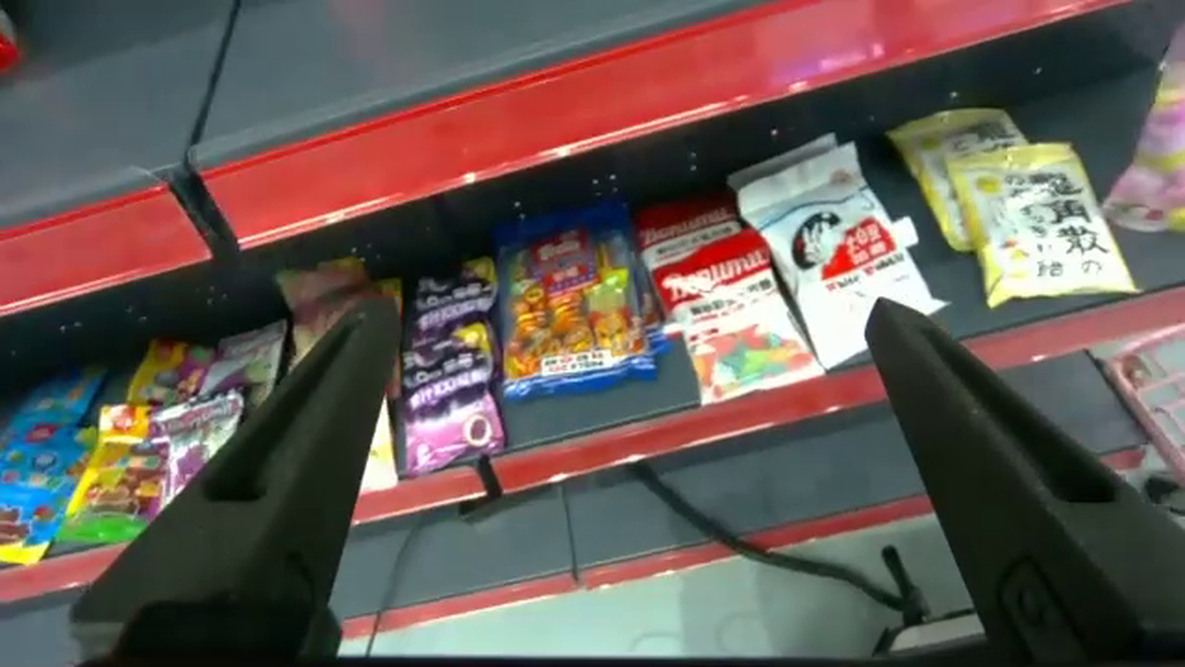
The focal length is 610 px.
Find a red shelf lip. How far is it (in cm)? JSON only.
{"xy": [124, 239], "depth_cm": 30.8}
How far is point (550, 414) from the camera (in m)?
0.64
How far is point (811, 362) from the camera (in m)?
0.61
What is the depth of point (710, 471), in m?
0.98
